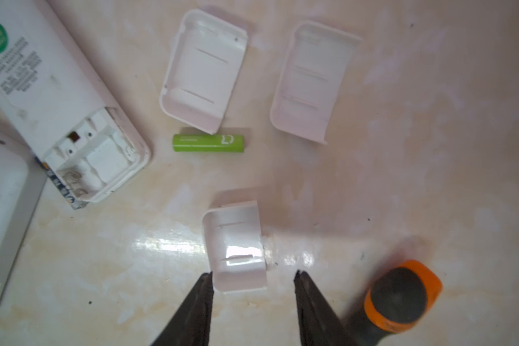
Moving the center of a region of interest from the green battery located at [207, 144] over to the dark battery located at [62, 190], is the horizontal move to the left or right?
left
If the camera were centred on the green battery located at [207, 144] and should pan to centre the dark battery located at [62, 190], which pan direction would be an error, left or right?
right
